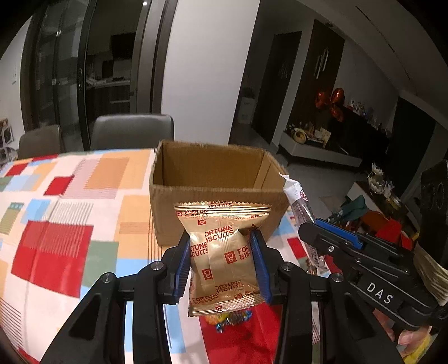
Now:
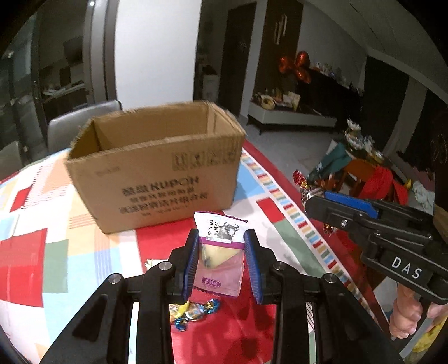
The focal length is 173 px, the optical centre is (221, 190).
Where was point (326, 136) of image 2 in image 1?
[350, 176]
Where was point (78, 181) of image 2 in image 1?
[158, 203]
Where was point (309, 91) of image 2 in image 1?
[340, 128]
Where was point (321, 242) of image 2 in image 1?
hidden
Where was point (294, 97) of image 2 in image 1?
[325, 134]
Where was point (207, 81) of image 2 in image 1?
[245, 103]
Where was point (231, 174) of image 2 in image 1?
[277, 218]
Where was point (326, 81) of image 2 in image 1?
[358, 120]
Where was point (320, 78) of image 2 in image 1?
[352, 118]
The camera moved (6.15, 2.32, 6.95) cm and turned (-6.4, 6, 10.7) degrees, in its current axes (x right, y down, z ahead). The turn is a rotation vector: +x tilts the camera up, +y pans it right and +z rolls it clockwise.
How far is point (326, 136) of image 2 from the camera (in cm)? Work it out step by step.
In image 1: (350, 176)
Lens distortion: too large to triangulate
Estimated depth ~ 274.2 cm
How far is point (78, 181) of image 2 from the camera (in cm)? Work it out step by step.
In image 1: (158, 203)
Lens distortion: too large to triangulate
Estimated depth ~ 15.3 cm
